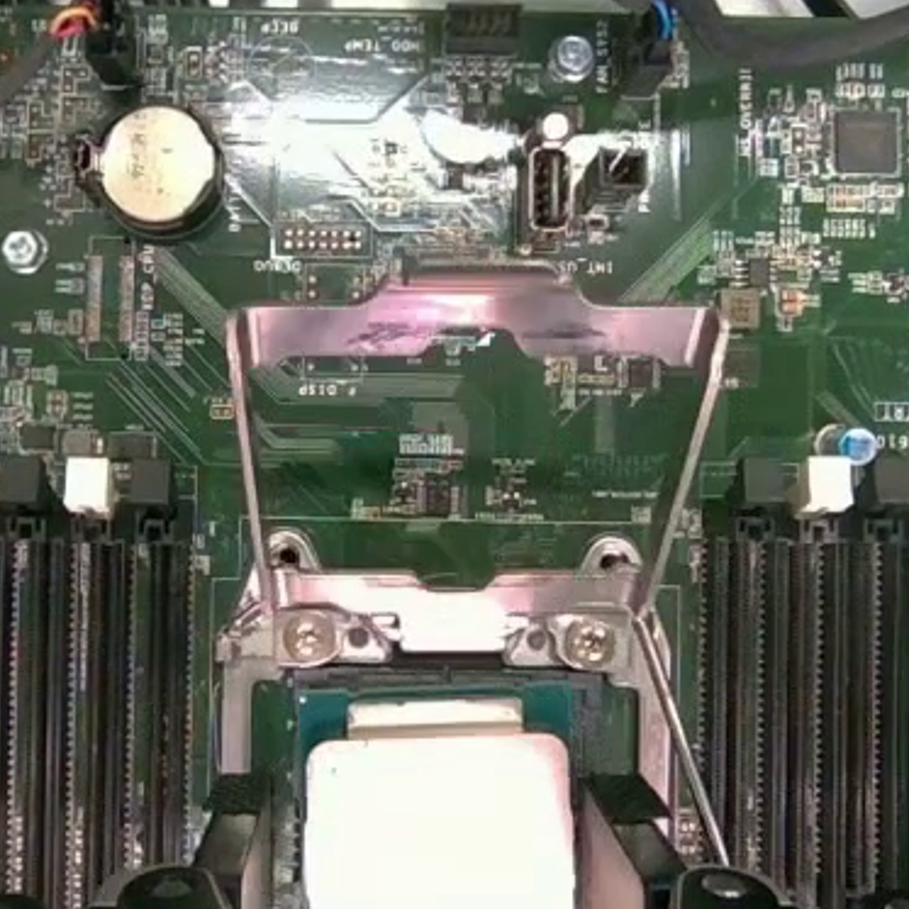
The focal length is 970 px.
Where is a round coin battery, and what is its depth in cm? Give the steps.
Location: (154, 166)
Endpoints: (117, 121), (203, 230)
Size in the image = sqrt((203 - 117)^2 + (230 - 121)^2) = 139 px
Physical size: about 2.3 cm
Distance = focal length * physical size / size in the image = 970 * 2.3 / 139 = 16.1 cm
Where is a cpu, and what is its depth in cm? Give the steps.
Location: (439, 868)
Endpoints: (302, 858), (572, 850)
Size in the image = sqrt((572 - 302)^2 + (858 - 850)^2) = 270 px
Physical size: about 4.2 cm
Distance = focal length * physical size / size in the image = 970 * 4.2 / 270 = 15.1 cm
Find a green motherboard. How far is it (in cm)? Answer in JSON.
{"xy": [403, 162], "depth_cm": 16.9}
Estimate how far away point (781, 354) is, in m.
0.17
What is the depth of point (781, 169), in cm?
16.9
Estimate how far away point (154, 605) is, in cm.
16.4
